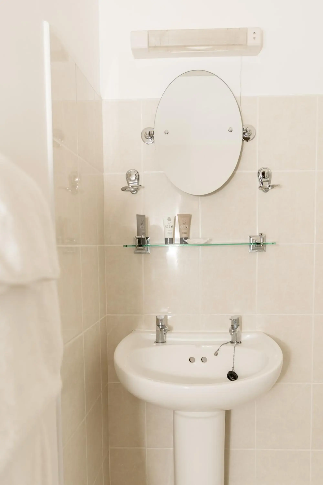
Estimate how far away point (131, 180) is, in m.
1.338
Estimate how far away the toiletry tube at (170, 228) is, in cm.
131.8
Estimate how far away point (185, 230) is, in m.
1.328
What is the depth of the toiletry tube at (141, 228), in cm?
132.9
